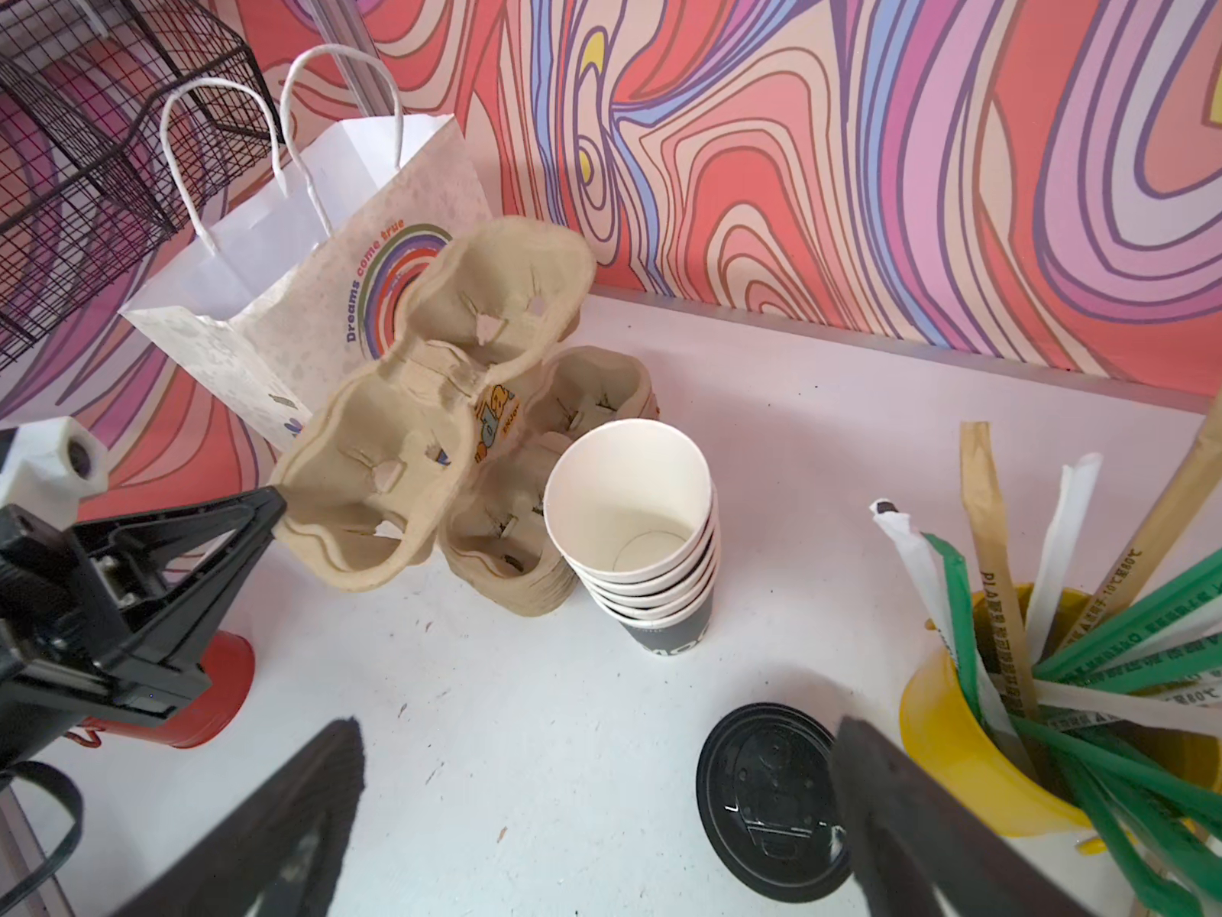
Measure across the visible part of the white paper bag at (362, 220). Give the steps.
True size ≈ 24.5 cm
Opposite edges: (199, 383), (458, 127)
Size in pixels = sqrt((458 - 199)^2 + (383 - 127)^2) = 364 px
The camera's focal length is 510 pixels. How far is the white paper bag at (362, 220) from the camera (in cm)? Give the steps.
Distance = focal length * true size / size in pixels = 510 * 24.5 / 364 = 34.3 cm
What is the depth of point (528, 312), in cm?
32.3
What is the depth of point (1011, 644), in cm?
23.5
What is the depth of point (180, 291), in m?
0.34
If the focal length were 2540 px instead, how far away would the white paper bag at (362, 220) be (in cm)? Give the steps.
Distance = focal length * true size / size in pixels = 2540 * 24.5 / 364 = 171.0 cm
